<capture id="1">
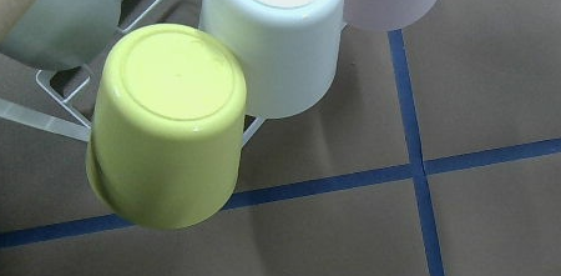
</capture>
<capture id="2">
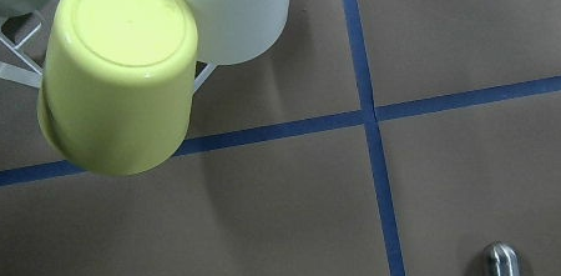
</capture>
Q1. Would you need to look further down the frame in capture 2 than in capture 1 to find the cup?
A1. no

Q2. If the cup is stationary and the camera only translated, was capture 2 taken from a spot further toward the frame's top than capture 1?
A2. no

